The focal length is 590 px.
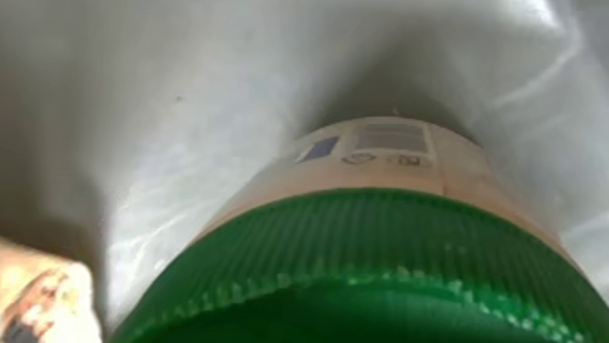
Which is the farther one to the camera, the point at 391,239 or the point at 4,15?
the point at 4,15

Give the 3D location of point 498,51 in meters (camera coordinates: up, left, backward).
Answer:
(0.027, -0.044, -0.131)

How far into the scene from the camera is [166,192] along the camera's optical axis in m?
0.155

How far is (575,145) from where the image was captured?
133mm

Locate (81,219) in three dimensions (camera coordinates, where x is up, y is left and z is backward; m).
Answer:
(-0.012, 0.057, -0.161)

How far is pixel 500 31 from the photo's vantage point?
129 millimetres

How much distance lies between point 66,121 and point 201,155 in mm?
35

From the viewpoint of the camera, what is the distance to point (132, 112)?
0.492ft

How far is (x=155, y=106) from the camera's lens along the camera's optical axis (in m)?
0.149

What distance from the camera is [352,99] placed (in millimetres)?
140

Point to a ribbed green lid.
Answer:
(365, 314)

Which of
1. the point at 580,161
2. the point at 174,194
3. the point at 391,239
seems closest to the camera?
the point at 391,239

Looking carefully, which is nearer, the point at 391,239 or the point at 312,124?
the point at 391,239

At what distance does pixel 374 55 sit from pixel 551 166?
0.050 metres

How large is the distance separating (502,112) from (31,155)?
0.117 metres

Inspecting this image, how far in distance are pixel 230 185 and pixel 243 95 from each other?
0.076ft

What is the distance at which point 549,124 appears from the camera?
0.133 metres

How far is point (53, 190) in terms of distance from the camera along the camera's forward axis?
15.9cm
